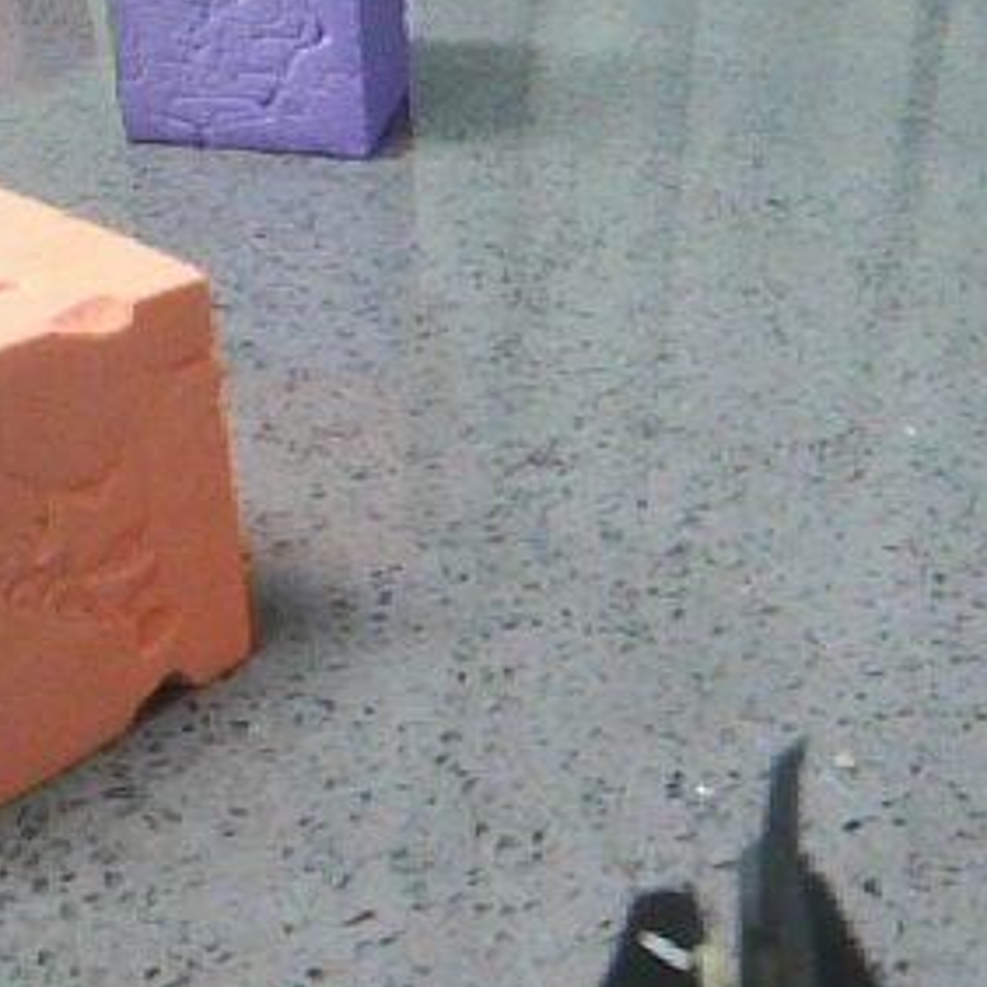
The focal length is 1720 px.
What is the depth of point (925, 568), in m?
0.275
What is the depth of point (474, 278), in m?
0.364
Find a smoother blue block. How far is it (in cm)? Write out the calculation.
Position in the image: (250, 5)
Edge pixels: (114, 11), (404, 26)
Apparent size = sqrt((404 - 114)^2 + (26 - 11)^2) = 290 px
True size ≈ 6.8 cm
Distance = focal length * true size / apparent size = 1720 * 6.8 / 290 = 40.3 cm
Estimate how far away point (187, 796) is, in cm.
22.2
